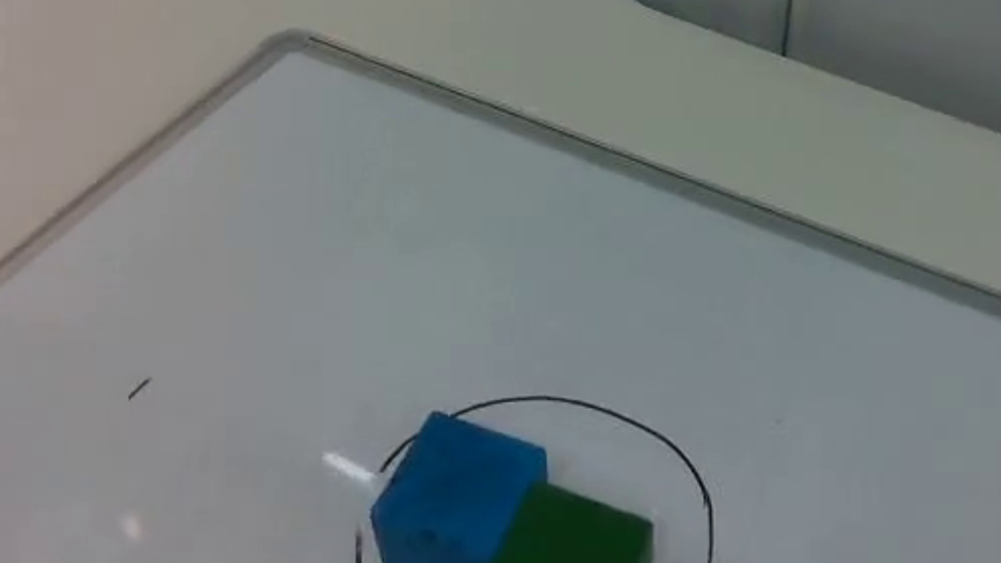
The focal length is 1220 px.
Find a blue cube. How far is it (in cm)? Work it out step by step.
Pixel: (445, 511)
Edges: (393, 476), (503, 534)
Apparent size = sqrt((503 - 393)^2 + (534 - 476)^2) = 124 px
Real size: about 4.9 cm
Depth = focal length * real size / apparent size = 1220 * 4.9 / 124 = 48.2 cm
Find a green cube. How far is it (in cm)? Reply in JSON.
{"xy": [573, 561], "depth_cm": 43.5}
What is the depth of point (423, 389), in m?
0.552
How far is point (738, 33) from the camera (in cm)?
79.0
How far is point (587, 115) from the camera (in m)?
0.692
